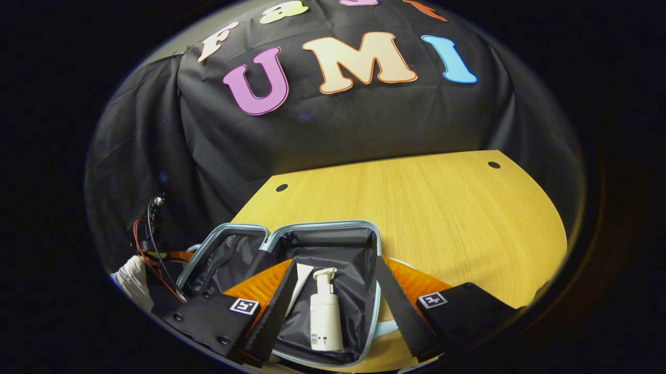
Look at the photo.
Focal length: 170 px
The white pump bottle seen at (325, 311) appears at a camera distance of 18.3 cm.
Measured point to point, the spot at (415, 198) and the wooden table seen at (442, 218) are 11.0 cm apart.
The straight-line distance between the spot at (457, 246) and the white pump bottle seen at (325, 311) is 29.0 cm.
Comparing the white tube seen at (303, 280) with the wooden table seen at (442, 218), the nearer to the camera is the white tube.
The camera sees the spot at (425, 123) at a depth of 51.9 cm.
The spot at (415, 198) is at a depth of 42.4 cm.
